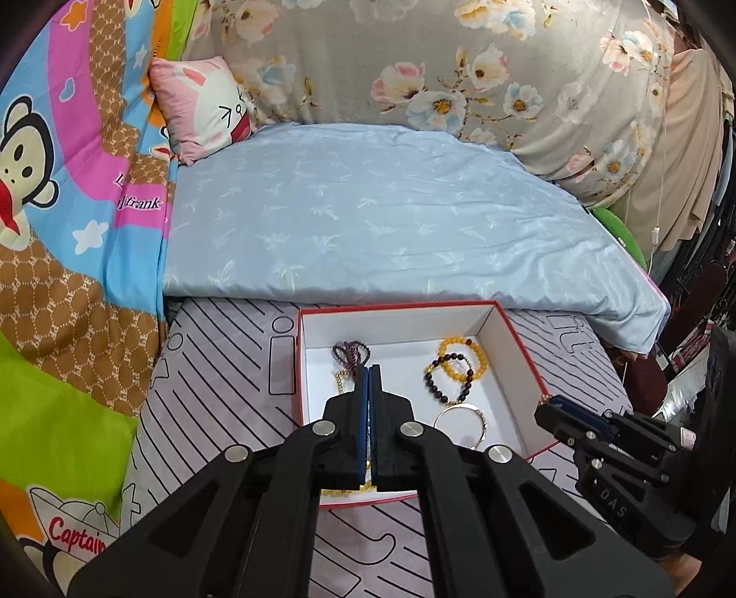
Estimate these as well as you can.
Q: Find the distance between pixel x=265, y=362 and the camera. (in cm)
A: That's 29.3 centimetres.
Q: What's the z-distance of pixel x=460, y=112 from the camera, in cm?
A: It's 85.0 centimetres away.
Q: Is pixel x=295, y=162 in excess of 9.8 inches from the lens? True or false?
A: True
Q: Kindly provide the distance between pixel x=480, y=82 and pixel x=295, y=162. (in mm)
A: About 733 millimetres.
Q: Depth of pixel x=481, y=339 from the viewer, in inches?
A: I'd say 13.7 inches.
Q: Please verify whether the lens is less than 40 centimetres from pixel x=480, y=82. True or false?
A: False
